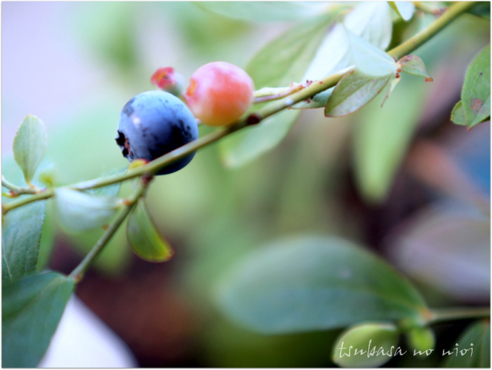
Give the true size of the leaf stem at <111, 229> along its longest axis.
2.1 centimeters, roughly.
I'm curious how wide the blueberry is.
Approximately 1.3 centimeters.
gripper aperture needed for the pink unripe berry at <219, 93>?
1.1 centimeters, roughly.
How much distance lies between the blueberry at <156, 128> and the pink unripe berry at <219, 93>, point to point?
They're about 1.2 centimeters apart.
length the berry cluster please
2.4 centimeters, roughly.
